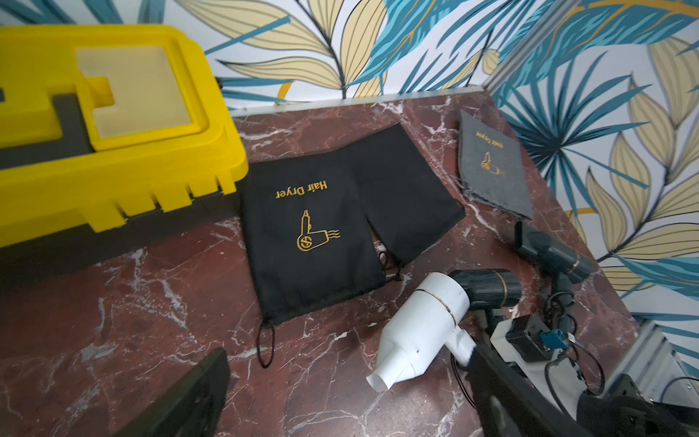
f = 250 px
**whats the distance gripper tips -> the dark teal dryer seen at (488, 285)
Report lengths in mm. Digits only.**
402

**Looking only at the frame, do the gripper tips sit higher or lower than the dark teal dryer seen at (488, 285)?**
lower

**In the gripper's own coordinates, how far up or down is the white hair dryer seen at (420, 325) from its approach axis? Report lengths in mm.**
down by 161

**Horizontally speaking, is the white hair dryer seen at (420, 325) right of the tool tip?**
yes

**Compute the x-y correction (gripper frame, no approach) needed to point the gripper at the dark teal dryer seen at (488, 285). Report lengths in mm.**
right by 237, then down by 195

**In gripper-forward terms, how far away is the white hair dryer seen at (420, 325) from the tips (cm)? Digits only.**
15.3

